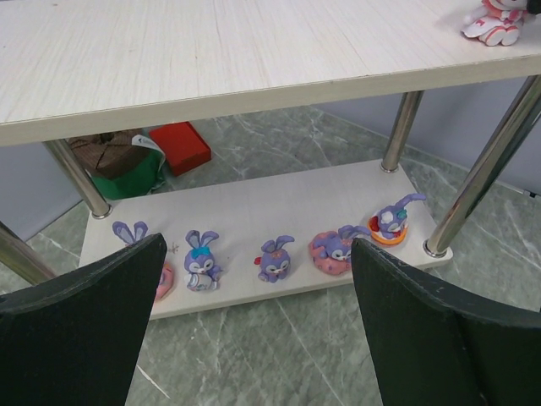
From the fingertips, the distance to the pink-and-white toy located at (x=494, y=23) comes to 21.3 cm.
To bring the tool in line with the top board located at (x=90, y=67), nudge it left.
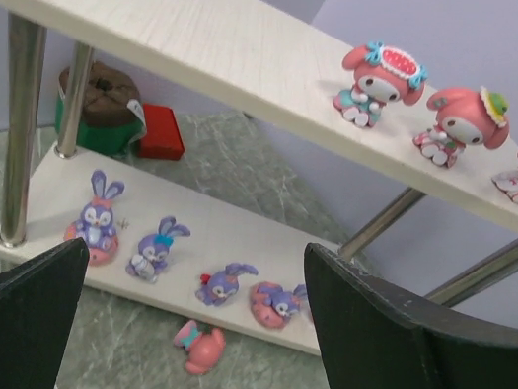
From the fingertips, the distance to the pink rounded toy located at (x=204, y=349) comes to 35.5 cm.
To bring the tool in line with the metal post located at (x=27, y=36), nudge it left.
